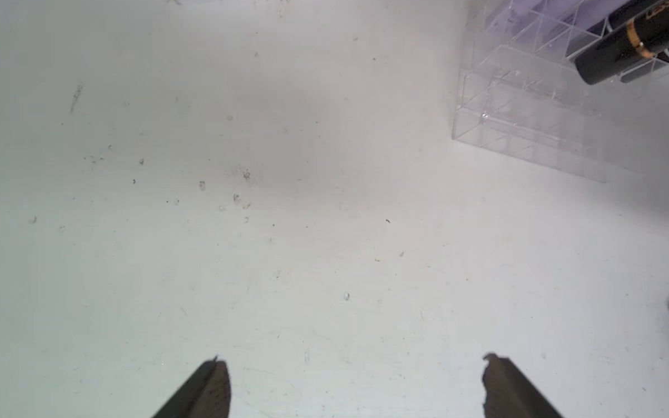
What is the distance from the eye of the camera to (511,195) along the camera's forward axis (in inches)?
11.13

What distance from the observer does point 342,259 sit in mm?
253

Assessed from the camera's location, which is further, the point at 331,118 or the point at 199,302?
the point at 331,118

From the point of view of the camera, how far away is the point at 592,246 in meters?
0.293

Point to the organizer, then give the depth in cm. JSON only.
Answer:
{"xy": [525, 126], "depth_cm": 28.8}

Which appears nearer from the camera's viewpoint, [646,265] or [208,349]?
[208,349]

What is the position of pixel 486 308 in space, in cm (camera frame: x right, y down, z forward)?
(10.9, 6.6, 27.0)

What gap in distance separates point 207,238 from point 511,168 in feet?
0.744

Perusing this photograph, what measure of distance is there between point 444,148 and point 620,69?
117 millimetres

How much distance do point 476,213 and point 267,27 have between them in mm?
198

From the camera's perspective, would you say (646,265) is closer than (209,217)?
No

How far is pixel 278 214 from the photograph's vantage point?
248 millimetres

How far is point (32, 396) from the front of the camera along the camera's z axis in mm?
216

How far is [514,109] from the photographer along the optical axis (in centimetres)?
28.8

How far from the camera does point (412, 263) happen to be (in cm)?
26.3

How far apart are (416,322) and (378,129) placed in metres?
0.127

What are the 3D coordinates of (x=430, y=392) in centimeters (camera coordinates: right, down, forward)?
(6.4, 11.2, 25.8)

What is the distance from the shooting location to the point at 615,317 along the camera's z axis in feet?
0.957
